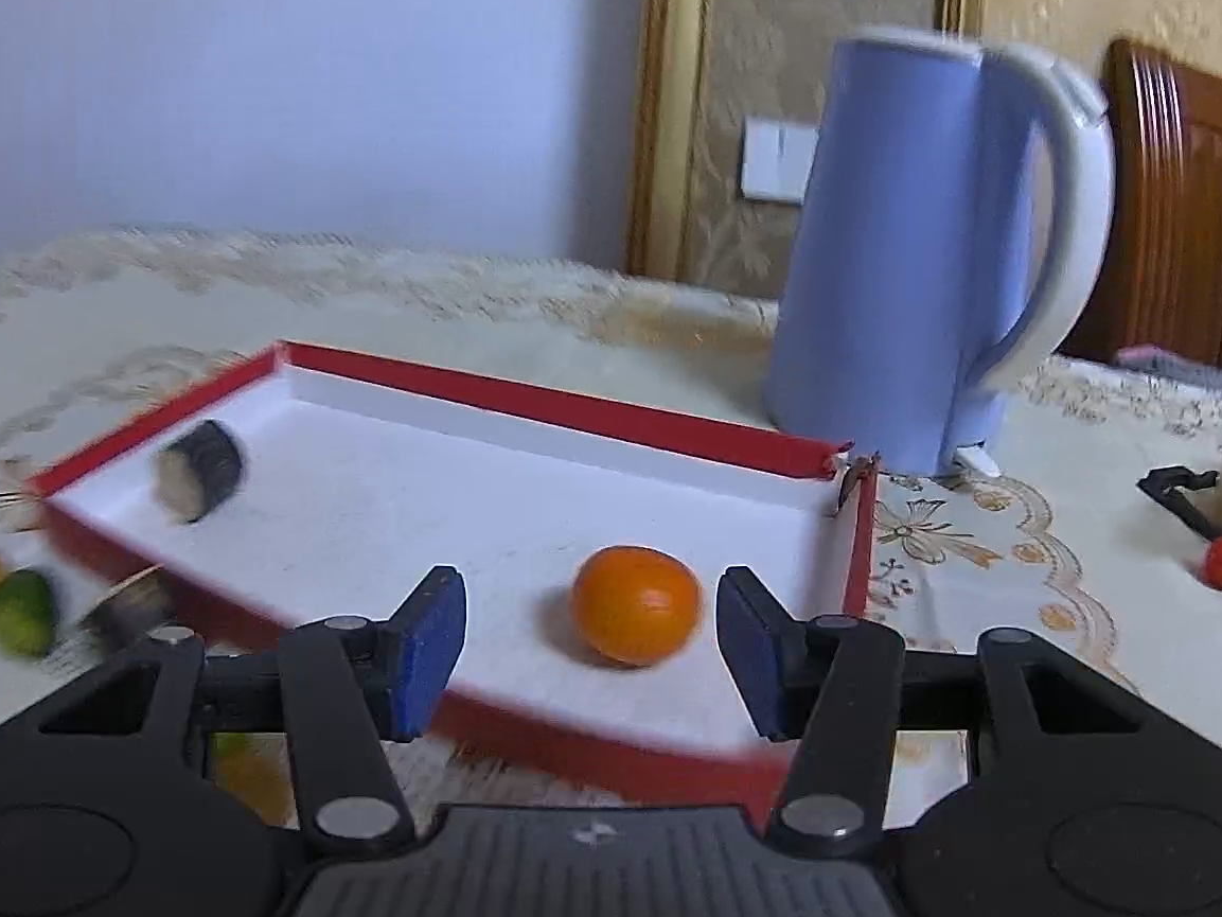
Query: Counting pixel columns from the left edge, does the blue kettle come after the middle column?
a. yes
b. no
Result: a
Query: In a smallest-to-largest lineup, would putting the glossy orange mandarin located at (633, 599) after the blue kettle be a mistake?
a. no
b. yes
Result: b
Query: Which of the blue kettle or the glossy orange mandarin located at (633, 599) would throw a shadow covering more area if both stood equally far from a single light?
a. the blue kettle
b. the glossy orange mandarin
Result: a
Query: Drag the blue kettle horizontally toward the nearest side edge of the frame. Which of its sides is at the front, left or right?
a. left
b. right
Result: b
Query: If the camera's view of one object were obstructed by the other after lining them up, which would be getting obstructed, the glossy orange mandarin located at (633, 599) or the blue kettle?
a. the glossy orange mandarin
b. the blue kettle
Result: b
